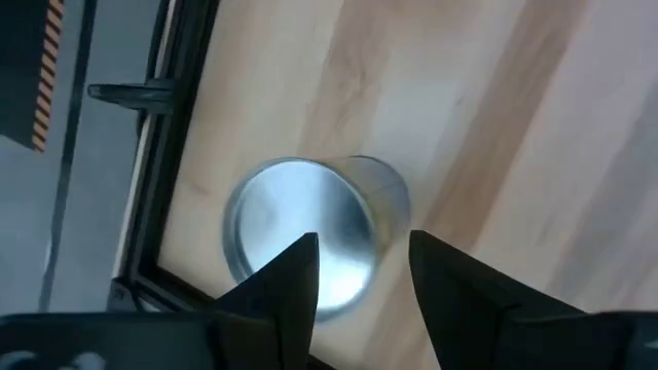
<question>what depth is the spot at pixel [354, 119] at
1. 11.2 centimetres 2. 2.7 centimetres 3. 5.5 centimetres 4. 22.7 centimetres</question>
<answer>4</answer>
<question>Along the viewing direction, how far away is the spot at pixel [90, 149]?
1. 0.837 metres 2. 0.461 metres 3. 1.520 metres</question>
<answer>3</answer>
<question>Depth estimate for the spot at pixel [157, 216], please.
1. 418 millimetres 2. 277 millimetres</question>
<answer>2</answer>
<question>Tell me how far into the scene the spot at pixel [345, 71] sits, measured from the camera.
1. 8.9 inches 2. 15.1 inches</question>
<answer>1</answer>
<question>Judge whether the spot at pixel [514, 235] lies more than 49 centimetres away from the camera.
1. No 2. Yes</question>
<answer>1</answer>
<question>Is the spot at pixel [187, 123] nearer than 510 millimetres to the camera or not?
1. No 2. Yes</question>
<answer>2</answer>
